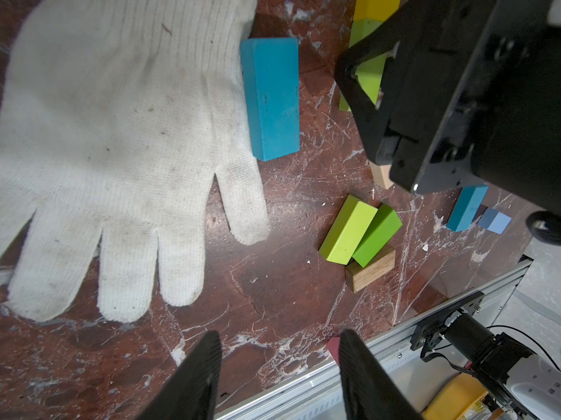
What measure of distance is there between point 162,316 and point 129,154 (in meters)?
0.12

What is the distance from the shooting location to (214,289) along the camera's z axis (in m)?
0.20

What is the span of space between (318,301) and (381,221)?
10.9cm

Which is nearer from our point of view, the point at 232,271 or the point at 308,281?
the point at 232,271

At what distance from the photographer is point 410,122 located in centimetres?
8.8

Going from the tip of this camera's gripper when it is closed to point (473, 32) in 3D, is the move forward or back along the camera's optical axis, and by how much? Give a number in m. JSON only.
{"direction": "back", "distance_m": 0.028}

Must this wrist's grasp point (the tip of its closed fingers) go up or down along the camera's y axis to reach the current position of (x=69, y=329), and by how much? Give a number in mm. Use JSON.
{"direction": "down", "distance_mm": 25}

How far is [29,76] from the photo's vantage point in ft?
0.31

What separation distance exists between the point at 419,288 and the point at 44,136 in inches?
17.50

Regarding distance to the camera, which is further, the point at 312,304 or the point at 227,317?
the point at 312,304

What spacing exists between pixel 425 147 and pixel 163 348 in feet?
0.75

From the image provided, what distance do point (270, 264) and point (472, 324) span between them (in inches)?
17.99

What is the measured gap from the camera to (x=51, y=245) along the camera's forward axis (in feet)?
0.42

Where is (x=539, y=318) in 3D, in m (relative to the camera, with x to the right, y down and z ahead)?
(0.654, 0.257, 0.595)

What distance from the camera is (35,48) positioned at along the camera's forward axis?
9.3 cm

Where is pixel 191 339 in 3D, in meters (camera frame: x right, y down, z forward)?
(-0.078, 0.107, 0.208)

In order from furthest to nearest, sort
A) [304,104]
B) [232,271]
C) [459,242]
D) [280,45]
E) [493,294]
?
[493,294]
[459,242]
[232,271]
[304,104]
[280,45]

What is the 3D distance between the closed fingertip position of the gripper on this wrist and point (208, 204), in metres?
0.10

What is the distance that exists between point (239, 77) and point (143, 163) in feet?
0.23

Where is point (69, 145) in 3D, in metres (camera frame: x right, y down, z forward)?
(-0.098, -0.028, 0.109)

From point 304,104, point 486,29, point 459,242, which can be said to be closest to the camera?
point 486,29

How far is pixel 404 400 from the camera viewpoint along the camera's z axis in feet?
0.20

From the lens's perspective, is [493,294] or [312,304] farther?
[493,294]

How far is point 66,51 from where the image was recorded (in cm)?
9.7

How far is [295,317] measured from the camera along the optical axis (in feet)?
0.85

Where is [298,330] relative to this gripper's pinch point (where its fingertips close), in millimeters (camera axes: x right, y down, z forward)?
(21, 81, 178)

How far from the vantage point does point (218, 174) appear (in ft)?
0.49
